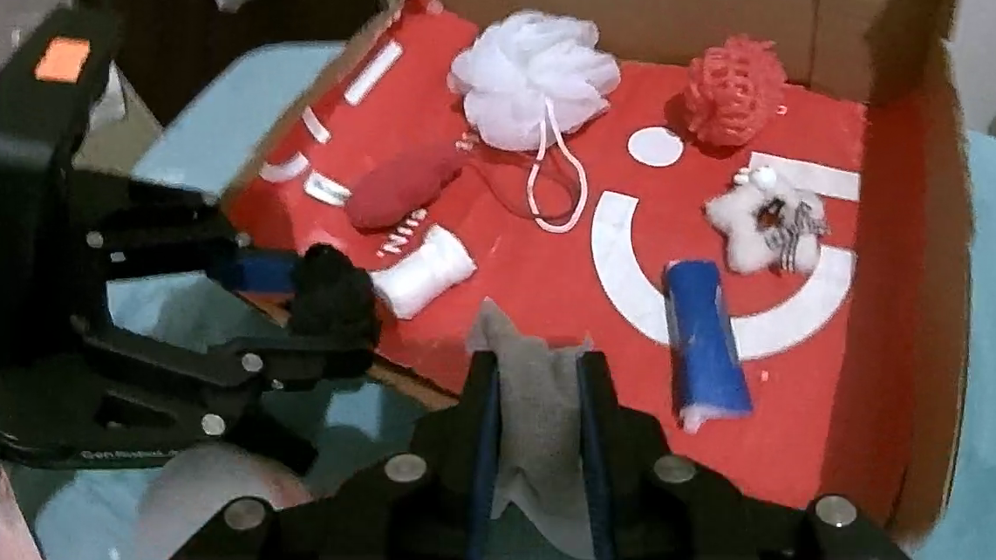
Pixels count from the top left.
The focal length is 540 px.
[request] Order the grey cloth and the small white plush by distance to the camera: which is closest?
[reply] the grey cloth
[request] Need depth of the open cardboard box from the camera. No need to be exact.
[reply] around 20 cm
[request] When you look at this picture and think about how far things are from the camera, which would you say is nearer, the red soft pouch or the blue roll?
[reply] the blue roll
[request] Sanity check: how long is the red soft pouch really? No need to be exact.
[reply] around 8 cm
